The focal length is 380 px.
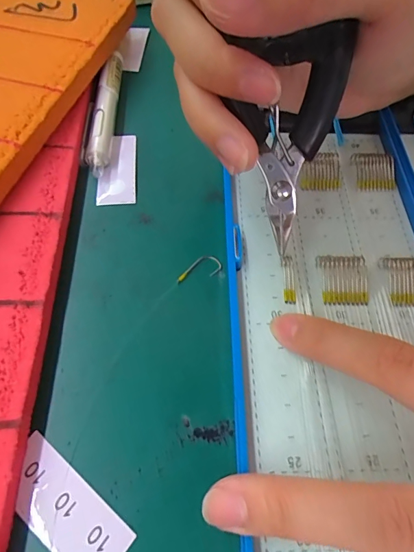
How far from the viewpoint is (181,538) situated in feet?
0.399

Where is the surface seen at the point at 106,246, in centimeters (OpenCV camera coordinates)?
(-4.4, -1.3, 17.0)

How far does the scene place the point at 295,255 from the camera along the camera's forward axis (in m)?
0.165

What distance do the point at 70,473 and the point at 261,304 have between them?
0.087 m

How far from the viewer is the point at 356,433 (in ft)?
0.437

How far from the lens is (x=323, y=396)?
13.8cm

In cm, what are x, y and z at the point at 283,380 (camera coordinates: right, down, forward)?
(2.8, 3.7, 14.1)

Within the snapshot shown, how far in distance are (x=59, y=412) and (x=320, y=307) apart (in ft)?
0.338

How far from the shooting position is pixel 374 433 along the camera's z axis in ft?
0.436

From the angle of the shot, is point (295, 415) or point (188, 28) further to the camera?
point (295, 415)

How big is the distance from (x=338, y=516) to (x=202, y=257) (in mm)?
103

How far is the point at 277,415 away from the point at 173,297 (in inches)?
2.34

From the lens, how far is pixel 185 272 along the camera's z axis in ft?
0.539

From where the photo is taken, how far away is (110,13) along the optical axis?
212 millimetres

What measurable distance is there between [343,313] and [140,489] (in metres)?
0.095

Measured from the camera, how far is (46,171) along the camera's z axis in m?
0.172

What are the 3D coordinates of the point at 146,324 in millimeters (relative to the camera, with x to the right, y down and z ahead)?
(-24, 18, 154)

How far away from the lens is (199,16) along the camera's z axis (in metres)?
0.112

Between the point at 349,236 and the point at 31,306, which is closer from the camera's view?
the point at 31,306

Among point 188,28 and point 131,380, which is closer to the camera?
point 188,28

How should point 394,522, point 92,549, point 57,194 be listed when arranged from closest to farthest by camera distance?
point 394,522
point 92,549
point 57,194

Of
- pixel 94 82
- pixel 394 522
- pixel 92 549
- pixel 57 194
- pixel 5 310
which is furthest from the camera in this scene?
pixel 94 82

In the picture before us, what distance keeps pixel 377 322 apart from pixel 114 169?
13.8 centimetres
